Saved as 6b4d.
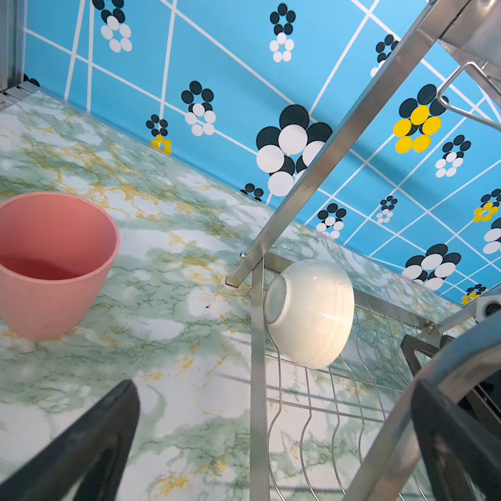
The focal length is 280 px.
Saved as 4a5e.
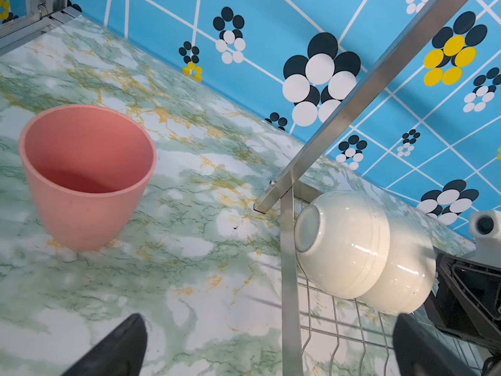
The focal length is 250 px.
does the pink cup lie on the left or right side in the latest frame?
Left.

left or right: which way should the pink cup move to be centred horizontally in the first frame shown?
Right.

